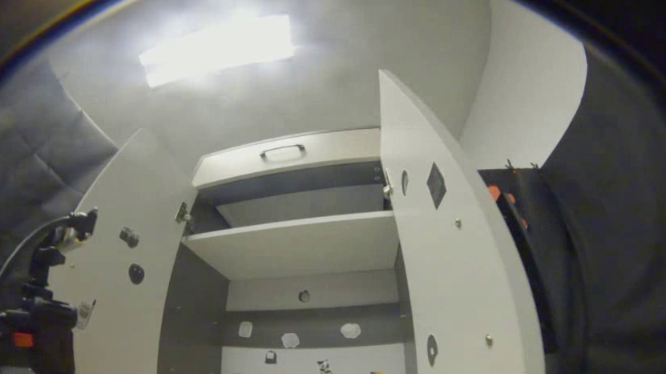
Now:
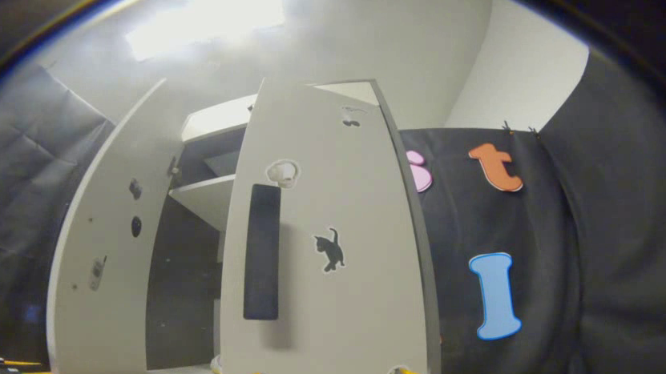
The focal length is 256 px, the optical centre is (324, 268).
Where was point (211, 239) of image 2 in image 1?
[221, 289]
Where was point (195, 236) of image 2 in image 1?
[206, 285]
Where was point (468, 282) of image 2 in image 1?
hidden
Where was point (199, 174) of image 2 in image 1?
[212, 223]
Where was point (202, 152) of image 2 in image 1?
[214, 199]
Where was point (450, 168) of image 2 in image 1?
hidden
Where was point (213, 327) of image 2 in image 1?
[221, 371]
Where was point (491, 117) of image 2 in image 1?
[494, 157]
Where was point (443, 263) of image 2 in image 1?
hidden
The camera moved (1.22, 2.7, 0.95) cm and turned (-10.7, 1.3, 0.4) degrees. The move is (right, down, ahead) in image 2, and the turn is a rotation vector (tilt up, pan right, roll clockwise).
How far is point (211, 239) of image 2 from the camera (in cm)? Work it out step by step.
Same point in image 1: (221, 289)
Lens distortion: too large to triangulate
Depth ~ 68.7 cm
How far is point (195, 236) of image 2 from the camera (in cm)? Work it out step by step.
Same point in image 1: (206, 285)
Lens distortion: too large to triangulate
Depth ~ 61.1 cm
